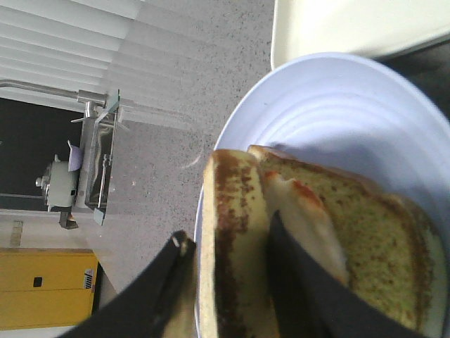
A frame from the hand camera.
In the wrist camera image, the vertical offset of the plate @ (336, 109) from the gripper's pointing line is 3 cm up.
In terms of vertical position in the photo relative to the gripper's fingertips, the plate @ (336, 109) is further up.
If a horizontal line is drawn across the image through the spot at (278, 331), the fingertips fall above it.
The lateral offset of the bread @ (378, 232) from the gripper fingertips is 6 cm right.
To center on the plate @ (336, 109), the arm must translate right.
